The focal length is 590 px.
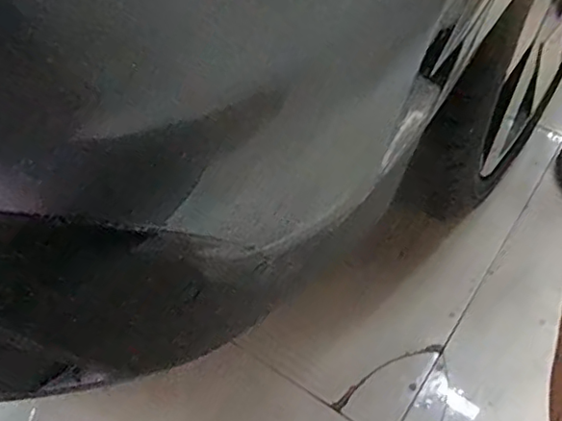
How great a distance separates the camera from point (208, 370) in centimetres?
87.7

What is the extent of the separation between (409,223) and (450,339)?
0.186m

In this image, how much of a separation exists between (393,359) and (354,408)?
91 mm

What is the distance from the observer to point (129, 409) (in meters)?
0.873

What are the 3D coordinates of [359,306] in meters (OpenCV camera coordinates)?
(0.122, 0.148, 0.896)

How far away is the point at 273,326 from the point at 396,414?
0.719ft

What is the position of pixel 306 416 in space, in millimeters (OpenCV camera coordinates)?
(38, 300, 844)

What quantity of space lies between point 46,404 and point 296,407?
378 mm

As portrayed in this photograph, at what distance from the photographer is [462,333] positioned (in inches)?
33.84

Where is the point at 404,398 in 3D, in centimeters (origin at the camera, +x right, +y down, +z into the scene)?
(17.9, 27.1, 83.2)

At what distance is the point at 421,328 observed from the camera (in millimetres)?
873

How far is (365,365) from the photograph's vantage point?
0.864m

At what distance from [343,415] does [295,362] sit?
102mm

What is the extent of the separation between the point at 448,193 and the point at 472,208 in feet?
0.157

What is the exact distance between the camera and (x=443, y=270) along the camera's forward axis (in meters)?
0.906

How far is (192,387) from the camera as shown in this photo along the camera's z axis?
0.873 m

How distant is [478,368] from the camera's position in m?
0.822

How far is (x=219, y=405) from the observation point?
85.7 cm
